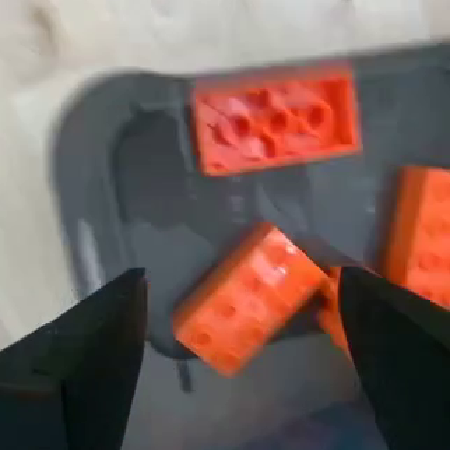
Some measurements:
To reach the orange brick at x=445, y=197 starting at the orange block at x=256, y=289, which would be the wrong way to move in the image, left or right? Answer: Left
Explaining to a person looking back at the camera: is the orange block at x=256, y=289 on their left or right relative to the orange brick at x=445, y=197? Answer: Right
